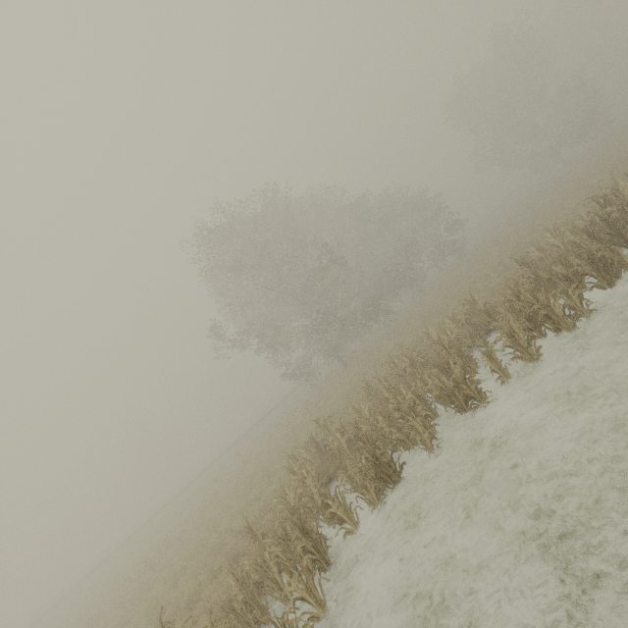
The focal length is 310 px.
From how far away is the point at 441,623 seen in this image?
5270mm

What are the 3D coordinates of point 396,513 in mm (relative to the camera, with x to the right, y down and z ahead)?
(2179, 5246, 8250)

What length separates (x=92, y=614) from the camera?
18016 mm

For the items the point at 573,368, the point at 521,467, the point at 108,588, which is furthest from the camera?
the point at 108,588

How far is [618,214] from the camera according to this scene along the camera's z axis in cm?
995

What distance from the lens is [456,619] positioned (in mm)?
5148

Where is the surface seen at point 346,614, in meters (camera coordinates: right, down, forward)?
(0.69, 6.29, 6.57)

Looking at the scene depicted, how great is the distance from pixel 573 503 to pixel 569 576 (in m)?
1.24

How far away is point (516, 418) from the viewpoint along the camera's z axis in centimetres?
809

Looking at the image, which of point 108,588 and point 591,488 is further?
point 108,588

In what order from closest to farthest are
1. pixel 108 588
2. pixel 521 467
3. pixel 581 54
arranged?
pixel 521 467
pixel 108 588
pixel 581 54

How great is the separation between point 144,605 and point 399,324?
24682mm

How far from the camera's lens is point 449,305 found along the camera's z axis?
19.9 metres

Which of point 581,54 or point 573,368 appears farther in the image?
point 581,54

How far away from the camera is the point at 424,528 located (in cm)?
725

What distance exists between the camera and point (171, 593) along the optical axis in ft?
38.8

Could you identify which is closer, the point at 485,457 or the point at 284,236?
the point at 485,457
